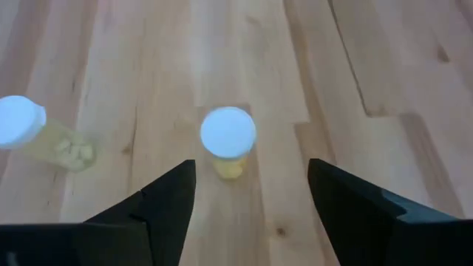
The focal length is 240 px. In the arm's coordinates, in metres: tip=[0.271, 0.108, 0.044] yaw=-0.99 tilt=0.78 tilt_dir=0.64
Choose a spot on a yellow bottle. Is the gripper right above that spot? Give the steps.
Yellow bottle: at (228, 138)
Going straight down, the gripper lands at: (255, 193)
Error right in the picture ≈ -0.013 m
Error up in the picture ≈ 0.015 m
Picture right, in the arm's axes = (cos(yaw), sin(yaw)) = (cos(-0.99), sin(-0.99)) = (0.549, -0.836)
Picture up, in the arm's axes = (-sin(yaw), cos(yaw)) = (0.836, 0.549)
Move = error right * picture right + error up * picture up = -0.013 * (0.549, -0.836) + 0.015 * (0.836, 0.549) = (0.005, 0.019) m
Goal = tip + move = (0.271, 0.108) + (0.005, 0.019) = (0.276, 0.127) m
Distance to move = sqrt(0.005^2 + 0.019^2) = 0.01965 m
Lined up (within 0.02 m)? 0.01965 < 0.02, so yes
